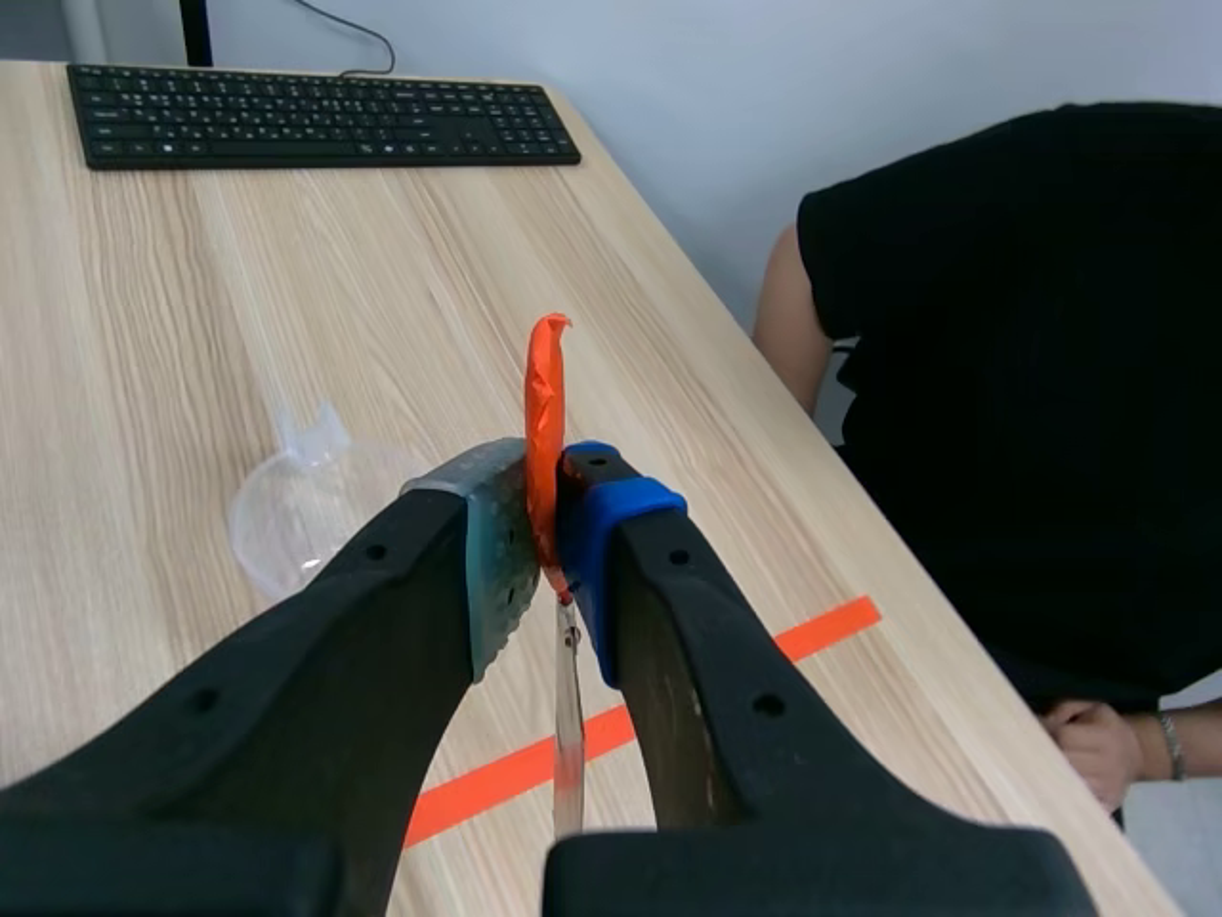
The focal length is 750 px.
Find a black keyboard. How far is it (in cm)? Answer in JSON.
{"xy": [146, 119], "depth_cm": 57.2}
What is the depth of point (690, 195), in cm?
87.8
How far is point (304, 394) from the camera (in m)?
0.483
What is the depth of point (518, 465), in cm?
11.8
